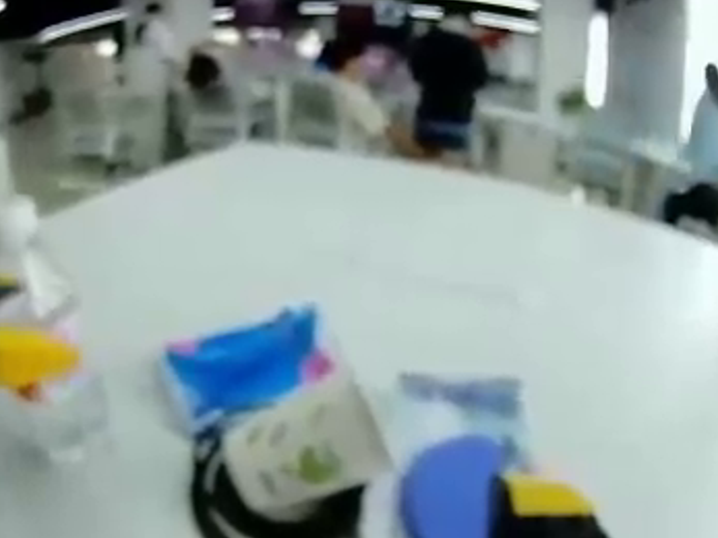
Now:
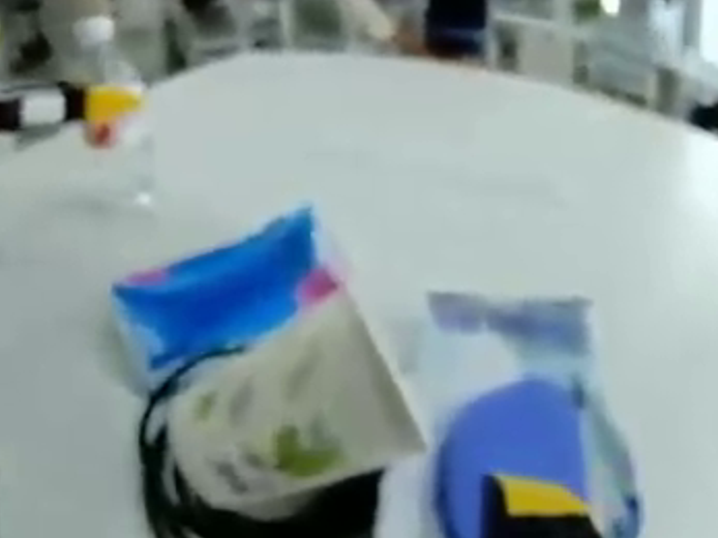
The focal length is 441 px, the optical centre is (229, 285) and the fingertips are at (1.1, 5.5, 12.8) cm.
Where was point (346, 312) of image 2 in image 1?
[346, 380]
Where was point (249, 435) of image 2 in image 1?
[283, 453]
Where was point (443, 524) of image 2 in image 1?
[407, 525]
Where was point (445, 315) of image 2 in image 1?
[410, 389]
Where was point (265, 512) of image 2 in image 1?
[287, 514]
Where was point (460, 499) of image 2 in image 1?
[419, 513]
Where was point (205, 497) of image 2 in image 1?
[249, 503]
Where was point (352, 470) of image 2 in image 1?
[346, 483]
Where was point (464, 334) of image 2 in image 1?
[423, 402]
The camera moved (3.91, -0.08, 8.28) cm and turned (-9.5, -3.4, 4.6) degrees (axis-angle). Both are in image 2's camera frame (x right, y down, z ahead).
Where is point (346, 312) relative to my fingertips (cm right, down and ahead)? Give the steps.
Same point in image 1: (346, 380)
Lens distortion: too large to triangulate
Depth ~ 12.8 cm
Right of the camera = (x - centre x) * depth / focal length = (346 - 229) * 12.8 / 441 = 3.4 cm
Down from the camera = (y - centre y) * depth / focal length = (312 - 285) * 12.8 / 441 = 0.8 cm
Offset = (right, down, depth) - fingertips = (3.4, 0.8, 12.8) - (1.1, 5.5, 12.8) = (2.3, -4.7, 0.0) cm
Between the fingers? no
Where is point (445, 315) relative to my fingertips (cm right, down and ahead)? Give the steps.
Same point in image 1: (410, 389)
Lens distortion: too large to triangulate
Depth ~ 22.1 cm
Right of the camera ~ 11.8 cm
Down from the camera ~ 1.7 cm
Offset = (right, down, depth) - fingertips = (11.8, 1.7, 22.1) - (1.1, 5.5, 12.8) = (10.7, -3.8, 9.3) cm
Between the fingers? no
